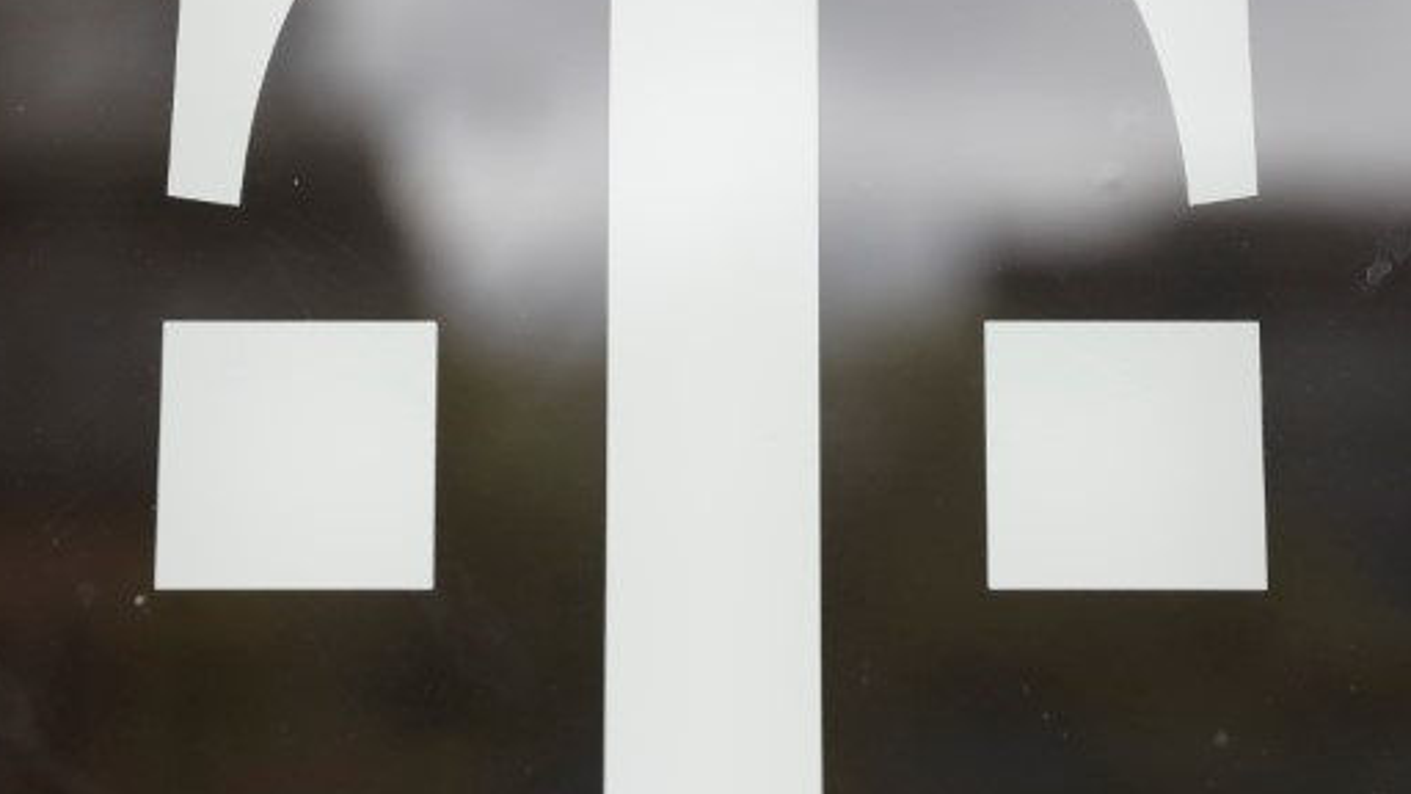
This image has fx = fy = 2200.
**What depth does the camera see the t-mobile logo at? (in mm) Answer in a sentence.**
It's roughly 500 millimetres from the lens.

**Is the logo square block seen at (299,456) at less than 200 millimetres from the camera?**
No.

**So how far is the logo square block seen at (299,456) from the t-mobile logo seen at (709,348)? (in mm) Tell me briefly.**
Looks like 96 millimetres.

